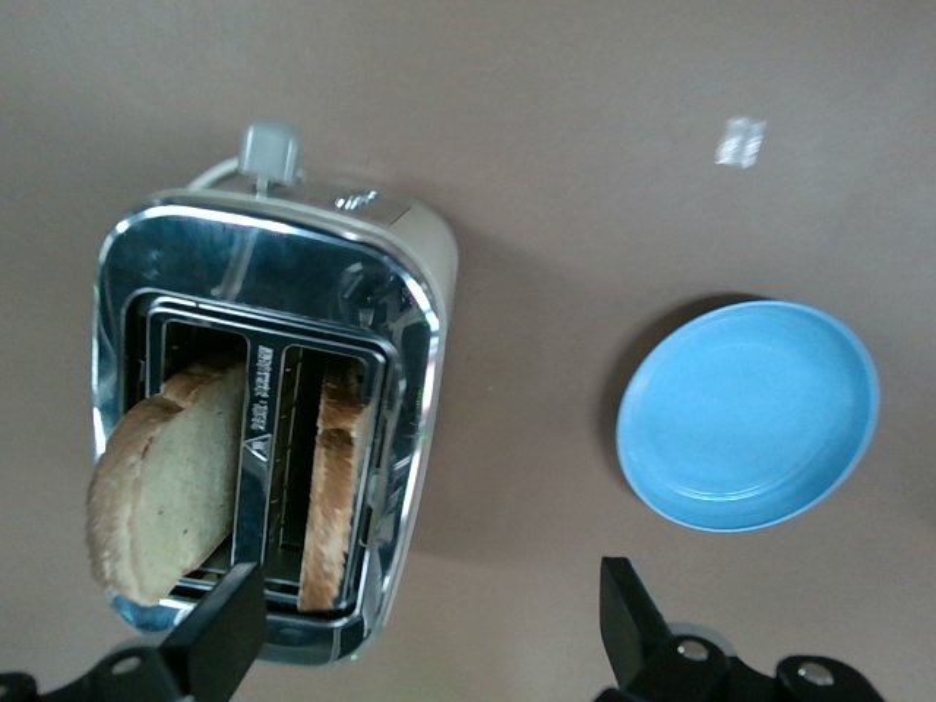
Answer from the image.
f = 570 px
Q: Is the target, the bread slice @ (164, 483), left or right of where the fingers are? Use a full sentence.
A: In this image, the bread slice @ (164, 483) sits on the gripper's left.
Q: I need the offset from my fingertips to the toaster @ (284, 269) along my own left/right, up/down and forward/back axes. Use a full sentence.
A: For the tool tip to get to the toaster @ (284, 269), move it 2.6 inches to the left, 3.6 inches up and 3.0 inches forward.
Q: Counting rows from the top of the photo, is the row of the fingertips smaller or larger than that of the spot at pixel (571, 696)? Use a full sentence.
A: The row number is smaller for the fingertips.
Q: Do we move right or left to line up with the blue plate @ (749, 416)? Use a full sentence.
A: Relative to the gripper, the blue plate @ (749, 416) is on the right.
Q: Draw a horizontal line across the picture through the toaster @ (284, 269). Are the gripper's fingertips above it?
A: No.
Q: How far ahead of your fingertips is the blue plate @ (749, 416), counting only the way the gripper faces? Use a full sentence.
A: Along the gripper's pointing direction, the blue plate @ (749, 416) lies ahead of the fingertips by 11.4 inches.
